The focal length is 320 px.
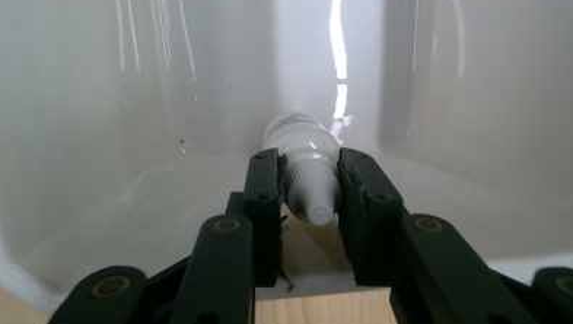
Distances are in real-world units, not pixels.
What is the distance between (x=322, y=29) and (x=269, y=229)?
0.142 meters

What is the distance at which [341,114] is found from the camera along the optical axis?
0.196 meters

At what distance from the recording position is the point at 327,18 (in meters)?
0.182

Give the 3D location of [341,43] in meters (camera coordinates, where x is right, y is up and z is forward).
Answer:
(0.033, 0.070, 0.186)

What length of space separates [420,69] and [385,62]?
0.071ft

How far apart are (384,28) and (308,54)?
47 mm

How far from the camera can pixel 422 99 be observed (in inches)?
7.61

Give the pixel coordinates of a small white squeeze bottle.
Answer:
(305,165)

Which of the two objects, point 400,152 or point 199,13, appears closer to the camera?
point 199,13

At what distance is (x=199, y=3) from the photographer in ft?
0.571

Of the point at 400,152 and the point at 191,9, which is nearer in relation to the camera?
the point at 191,9

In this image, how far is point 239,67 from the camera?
7.25 inches

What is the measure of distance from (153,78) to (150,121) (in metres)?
0.025

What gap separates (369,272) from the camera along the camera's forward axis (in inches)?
3.18

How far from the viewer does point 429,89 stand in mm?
191

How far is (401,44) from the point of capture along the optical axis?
0.188 metres

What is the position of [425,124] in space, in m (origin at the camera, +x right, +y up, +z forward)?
(0.086, 0.023, 0.196)
